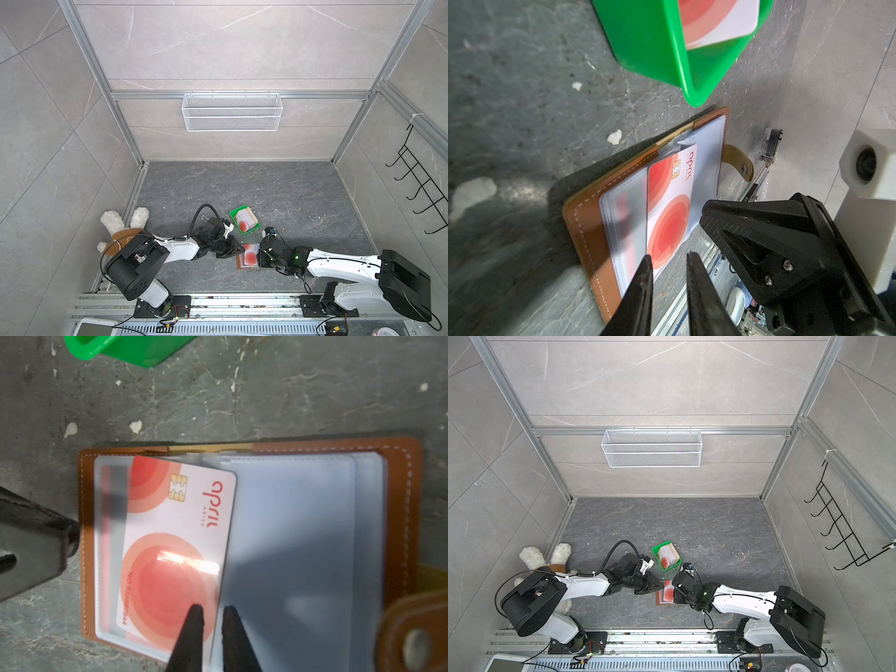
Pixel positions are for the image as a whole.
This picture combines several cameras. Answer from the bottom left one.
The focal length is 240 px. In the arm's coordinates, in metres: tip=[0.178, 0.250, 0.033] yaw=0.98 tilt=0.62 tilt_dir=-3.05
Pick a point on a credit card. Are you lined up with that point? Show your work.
Credit card: pixel (181, 524)
Where the gripper would land if lowered straight down: (224, 599)
Error right in the image ≈ -0.020 m
Error up in the image ≈ 0.031 m
Image right, in the arm's axes = (cos(yaw), sin(yaw)) = (cos(0.98), sin(0.98)) = (0.557, 0.830)
Image up, in the arm's axes = (-sin(yaw), cos(yaw)) = (-0.830, 0.557)
Move = error right * image right + error up * image up = -0.020 * (0.557, 0.830) + 0.031 * (-0.830, 0.557) = (-0.037, 0.001) m
New position = tip + move = (0.178, 0.250) + (-0.037, 0.001) = (0.141, 0.251) m
Length of the move = sqrt((-0.037)^2 + 0.001^2) = 0.037 m
Lined up (within 0.02 m)? 0.037 >= 0.02, so no
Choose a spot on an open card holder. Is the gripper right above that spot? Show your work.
Open card holder: pixel (401, 493)
Where the gripper would land if lowered straight down: (224, 599)
Error right in the image ≈ 0.067 m
Error up in the image ≈ 0.046 m
Image right, in the arm's axes = (cos(yaw), sin(yaw)) = (cos(0.98), sin(0.98)) = (0.557, 0.830)
Image up, in the arm's axes = (-sin(yaw), cos(yaw)) = (-0.830, 0.557)
Move = error right * image right + error up * image up = 0.067 * (0.557, 0.830) + 0.046 * (-0.830, 0.557) = (-0.001, 0.081) m
New position = tip + move = (0.178, 0.250) + (-0.001, 0.081) = (0.177, 0.331) m
Length of the move = sqrt((-0.001)^2 + 0.081^2) = 0.081 m
Lined up (within 0.02 m)? 0.081 >= 0.02, so no
